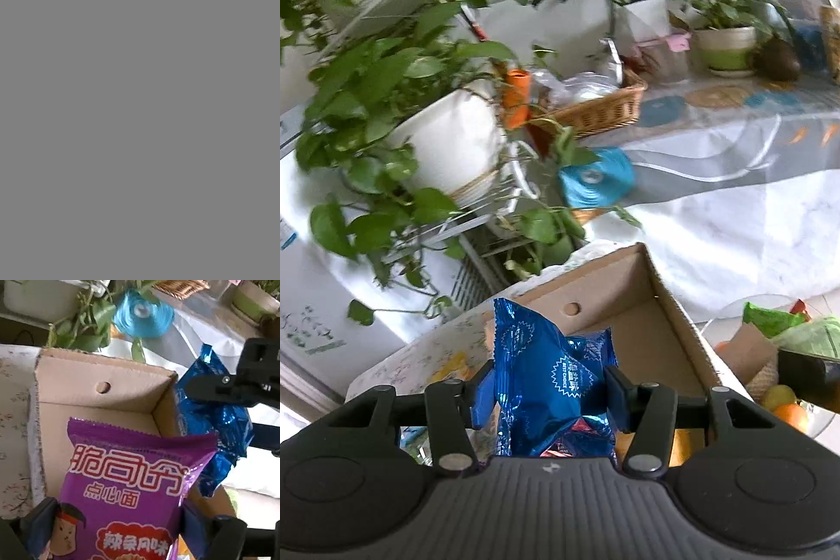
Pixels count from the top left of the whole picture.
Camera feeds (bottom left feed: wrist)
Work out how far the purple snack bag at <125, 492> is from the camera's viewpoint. 0.127 metres.
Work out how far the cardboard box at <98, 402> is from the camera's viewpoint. 0.388 metres.
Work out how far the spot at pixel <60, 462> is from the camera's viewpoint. 0.307 metres.
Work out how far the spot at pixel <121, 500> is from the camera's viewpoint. 0.125 metres.
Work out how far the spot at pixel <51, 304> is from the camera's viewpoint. 0.611 metres.
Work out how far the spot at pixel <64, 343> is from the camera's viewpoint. 0.425 metres.
